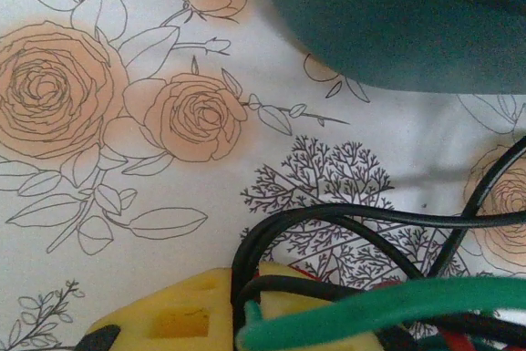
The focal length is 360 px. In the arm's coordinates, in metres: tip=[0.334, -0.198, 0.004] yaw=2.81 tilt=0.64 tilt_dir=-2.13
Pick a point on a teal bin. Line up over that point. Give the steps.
Teal bin: pixel (407, 12)
Spot straight below the gripper: (242, 282)
Offset right in the picture ≈ 0.024 m
Offset up in the picture ≈ 0.054 m
Picture right, in the arm's axes = (cos(yaw), sin(yaw)) = (cos(2.81), sin(2.81)) = (-0.946, 0.326)
Picture up, in the arm's axes = (-sin(yaw), cos(yaw)) = (-0.326, -0.946)
Move = offset right * picture right + offset up * picture up = 0.024 * (-0.946, 0.326) + 0.054 * (-0.326, -0.946) = (-0.040, -0.043) m
Goal = tip + move = (0.334, -0.198) + (-0.040, -0.043) = (0.294, -0.241) m
Length of the move = sqrt((-0.040)^2 + (-0.043)^2) = 0.059 m
Lined up to begin with (within 0.02 m)? 0.059 >= 0.02, so no
